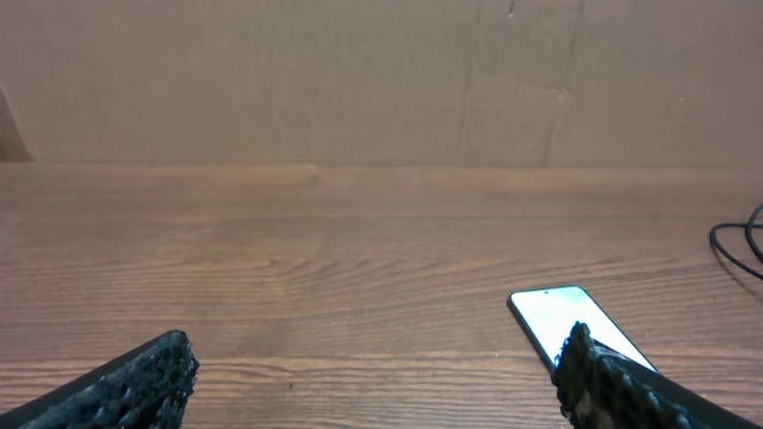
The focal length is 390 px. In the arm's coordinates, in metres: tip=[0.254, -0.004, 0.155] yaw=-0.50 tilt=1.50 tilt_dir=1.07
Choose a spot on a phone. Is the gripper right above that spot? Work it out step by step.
Phone: pixel (546, 309)
Going straight down, the gripper lands: below the picture
Error right in the picture ≈ 0.151 m
Error up in the picture ≈ 0.187 m
Picture right, in the arm's axes = (cos(yaw), sin(yaw)) = (cos(-0.50), sin(-0.50)) = (0.878, -0.479)
Picture up, in the arm's axes = (-sin(yaw), cos(yaw)) = (0.479, 0.878)
Move = error right × picture right + error up × picture up = 0.151 × (0.878, -0.479) + 0.187 × (0.479, 0.878) = (0.222, 0.092) m
New position = tip + move = (0.254, -0.004) + (0.222, 0.092) = (0.476, 0.088) m
Distance to move = √(0.222² + 0.092²) = 0.240 m
Lined up (within 0.02 m)? 0.240 ≥ 0.02, so no
